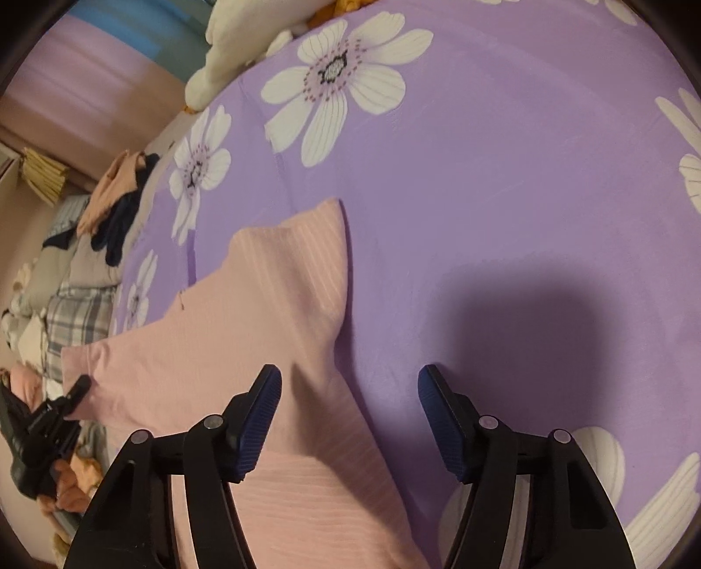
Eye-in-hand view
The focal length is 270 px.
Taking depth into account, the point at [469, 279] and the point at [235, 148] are 13.7 inches apart.
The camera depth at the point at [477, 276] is 4.5 inches.
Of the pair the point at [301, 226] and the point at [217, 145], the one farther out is the point at [217, 145].
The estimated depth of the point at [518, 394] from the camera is 3.6 inches.
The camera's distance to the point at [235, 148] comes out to 12.1 inches.
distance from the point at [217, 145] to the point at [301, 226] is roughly 11.9 inches
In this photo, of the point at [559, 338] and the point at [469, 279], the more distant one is the point at [469, 279].
